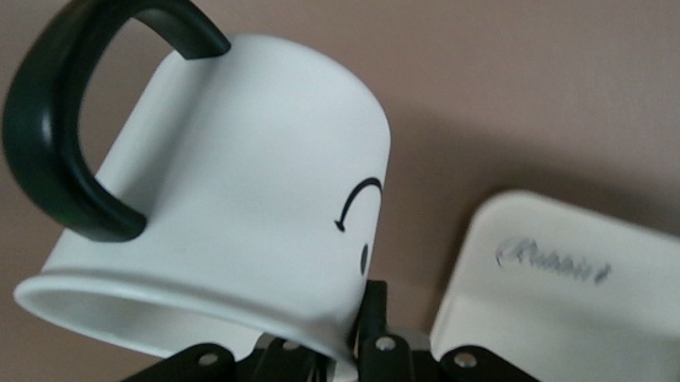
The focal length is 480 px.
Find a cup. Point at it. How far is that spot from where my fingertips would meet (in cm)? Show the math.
Where the fingertips would meet: at (350, 325), depth: about 16.4 cm
Cup: at (221, 226), depth: about 10.9 cm
Ahead = object depth - fingertip depth = 10.9 - 16.4 = -5.5 cm
Right of the fingertips: about -2.6 cm
Down from the fingertips: about -4.4 cm
Total distance = sqrt(ahead^2 + right^2 + down^2) = sqrt((-5.5)^2 + (-2.6)^2 + (-4.4)^2) = 7.5 cm
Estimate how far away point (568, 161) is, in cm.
34.5
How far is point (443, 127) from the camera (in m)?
0.341
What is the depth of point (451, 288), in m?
0.355
